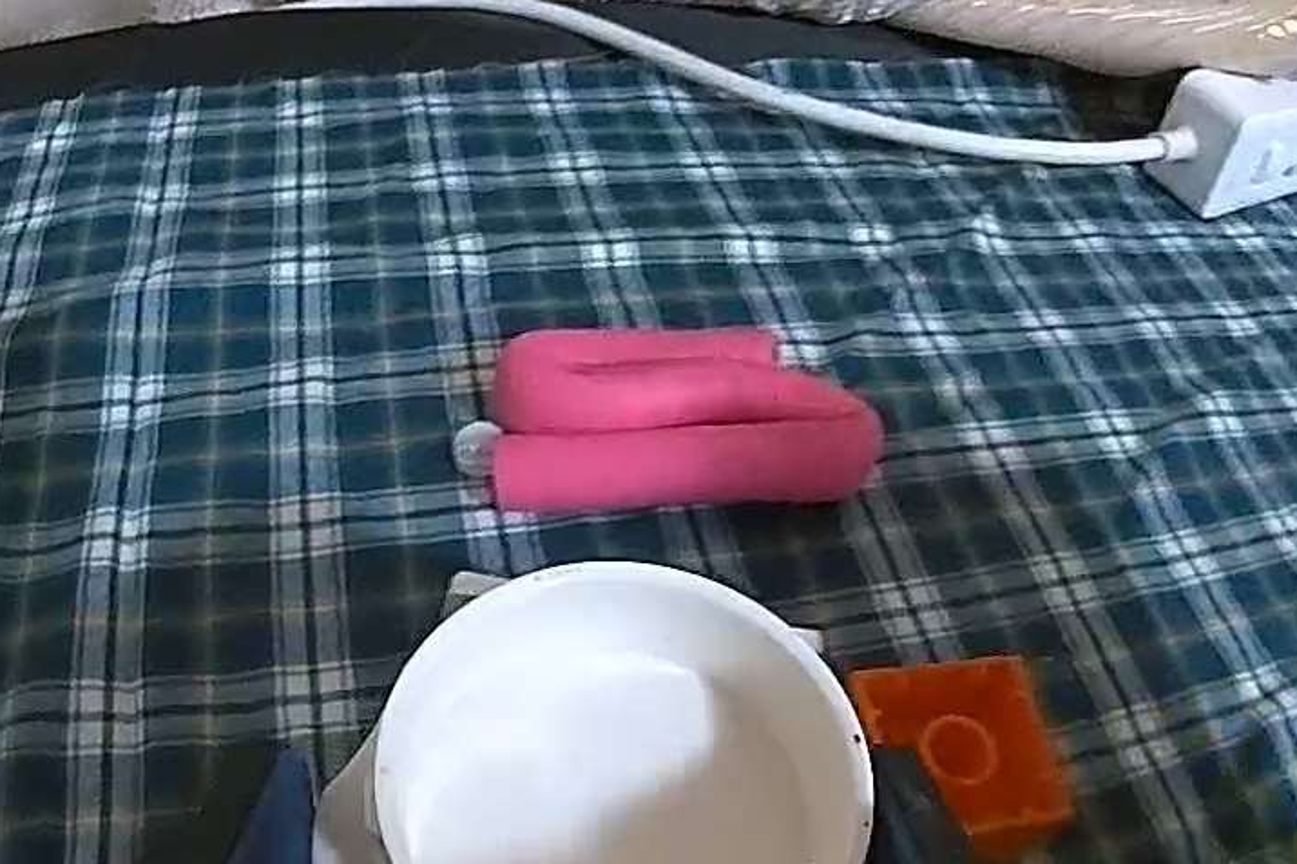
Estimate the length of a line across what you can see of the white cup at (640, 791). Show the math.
Actual size ≈ 5.0 cm
Endpoints: (372, 780), (872, 801)
Size in pixels = √((872 - 372)² + (801 - 780)²) = 500 px
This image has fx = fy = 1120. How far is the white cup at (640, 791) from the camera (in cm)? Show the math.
Distance = focal length · actual size / size in pixels = 1120 · 5.0 / 500 = 11.2 cm
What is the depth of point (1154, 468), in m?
0.244
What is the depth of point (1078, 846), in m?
0.178
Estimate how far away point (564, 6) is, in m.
0.362
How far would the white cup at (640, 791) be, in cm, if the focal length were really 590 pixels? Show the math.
Distance = focal length · actual size / size in pixels = 590 · 5.0 / 500 = 5.9 cm
